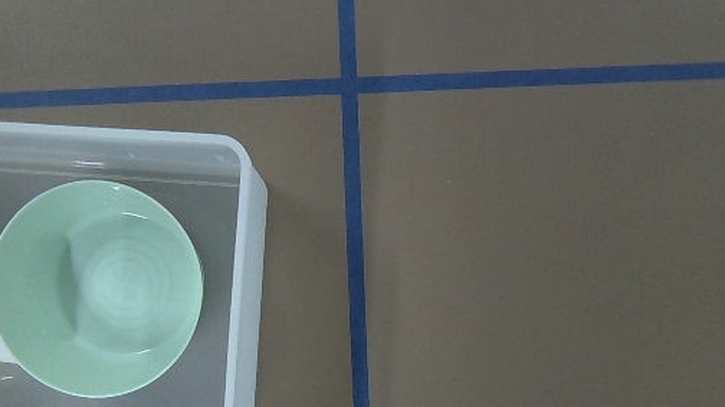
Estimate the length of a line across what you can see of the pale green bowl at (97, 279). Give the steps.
Actual size ≈ 11.8 cm
Edges: (28, 202), (161, 372)
Size in the image = √((161 − 28)² + (372 − 202)²) = 216 px
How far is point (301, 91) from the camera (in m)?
0.403
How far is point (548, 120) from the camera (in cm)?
40.1
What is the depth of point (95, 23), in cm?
40.5
